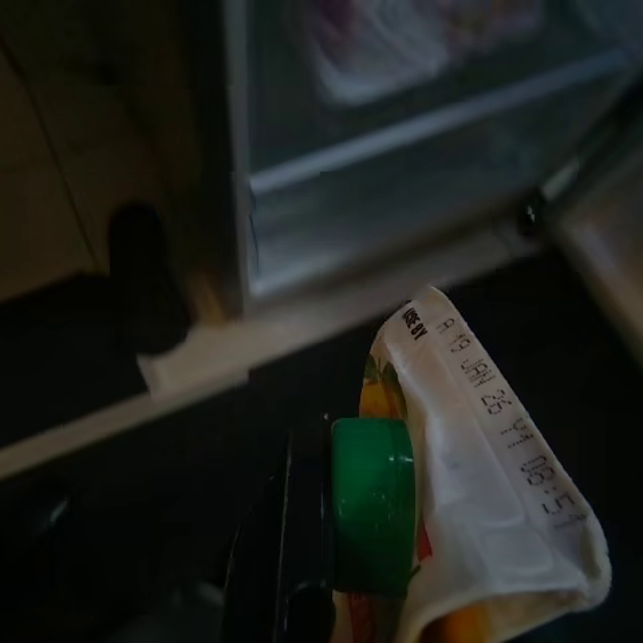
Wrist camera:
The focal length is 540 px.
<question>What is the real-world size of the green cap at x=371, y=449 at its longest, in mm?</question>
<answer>27</answer>
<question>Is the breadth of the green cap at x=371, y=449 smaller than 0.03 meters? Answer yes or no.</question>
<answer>Yes.</answer>
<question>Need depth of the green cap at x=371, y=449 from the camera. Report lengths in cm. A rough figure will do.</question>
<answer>9</answer>
